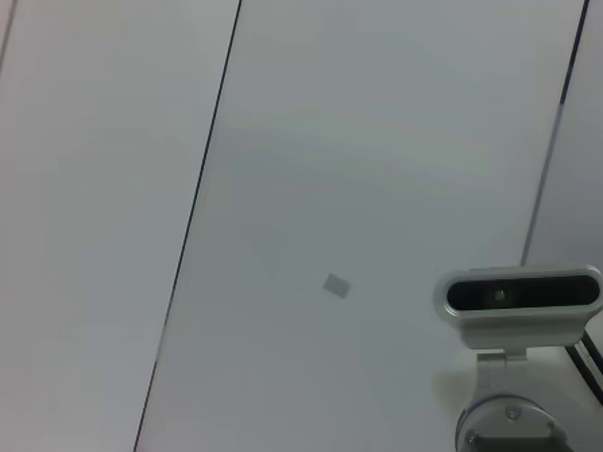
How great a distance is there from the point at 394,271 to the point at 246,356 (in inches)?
7.84

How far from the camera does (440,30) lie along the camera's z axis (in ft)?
3.080

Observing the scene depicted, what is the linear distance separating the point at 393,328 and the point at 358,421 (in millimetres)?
111

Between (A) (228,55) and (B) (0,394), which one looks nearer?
(B) (0,394)

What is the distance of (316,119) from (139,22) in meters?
0.239

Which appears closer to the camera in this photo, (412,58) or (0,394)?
(0,394)

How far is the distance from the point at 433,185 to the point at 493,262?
108 millimetres

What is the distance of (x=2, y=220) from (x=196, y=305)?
0.344 meters

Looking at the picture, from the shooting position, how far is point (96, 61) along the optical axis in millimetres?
751

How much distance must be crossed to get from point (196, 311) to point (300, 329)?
0.419 feet

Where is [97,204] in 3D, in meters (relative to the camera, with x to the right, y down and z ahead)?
(-0.195, -0.021, 0.793)

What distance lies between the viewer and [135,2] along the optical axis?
0.795m

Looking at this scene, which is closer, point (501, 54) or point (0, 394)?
point (0, 394)

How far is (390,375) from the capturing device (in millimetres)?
908

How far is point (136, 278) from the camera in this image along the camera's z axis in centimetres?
89.1

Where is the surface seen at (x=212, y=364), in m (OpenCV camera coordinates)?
(-0.104, 0.163, 0.957)

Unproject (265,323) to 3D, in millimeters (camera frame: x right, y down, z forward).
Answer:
(-42, 113, 949)

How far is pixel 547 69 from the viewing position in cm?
90.4

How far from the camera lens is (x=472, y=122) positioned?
915 mm

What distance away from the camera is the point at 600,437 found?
85.0 cm

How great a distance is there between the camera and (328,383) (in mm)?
924
